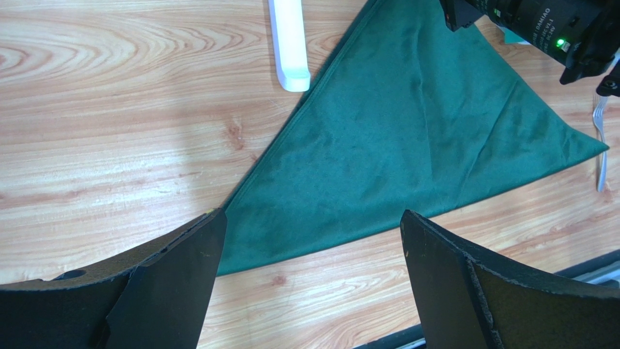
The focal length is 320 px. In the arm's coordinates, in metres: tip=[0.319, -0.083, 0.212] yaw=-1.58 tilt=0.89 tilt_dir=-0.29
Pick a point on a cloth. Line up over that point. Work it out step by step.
Cloth: pixel (420, 131)
Spot straight below the gripper: (253, 187)
Error right in the image ≈ 0.214 m
Error up in the image ≈ 0.070 m
Image right, in the arm's axes = (cos(yaw), sin(yaw)) = (cos(-1.58), sin(-1.58)) = (-0.009, -1.000)
Image up, in the arm's axes = (-sin(yaw), cos(yaw)) = (1.000, -0.009)
Move = error right × image right + error up × image up = 0.214 × (-0.009, -1.000) + 0.070 × (1.000, -0.009) = (0.068, -0.215) m
Target = tip + move = (0.319, -0.083) + (0.068, -0.215) = (0.387, -0.298) m
Length of the move = √(0.068² + (-0.215)²) = 0.225 m
Lined up before moving (within 0.02 m)? 0.225 ≥ 0.02, so no
